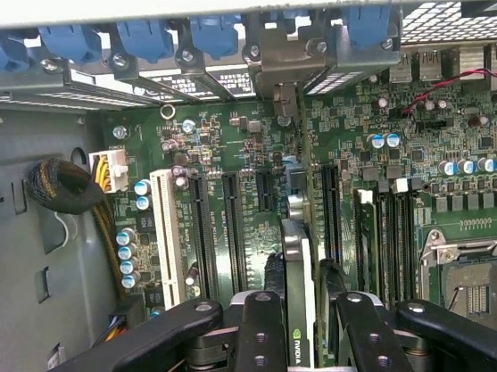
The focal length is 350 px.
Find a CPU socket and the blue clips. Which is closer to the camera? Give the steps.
CPU socket: pixel (472, 277), depth ≈ 23.2 cm
Blue clips: pixel (214, 34), depth ≈ 9.4 cm
Comparison: 9.4 < 23.2
Closer to the camera: blue clips
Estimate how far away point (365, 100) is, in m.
0.219
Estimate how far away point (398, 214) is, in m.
0.226
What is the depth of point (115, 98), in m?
0.161
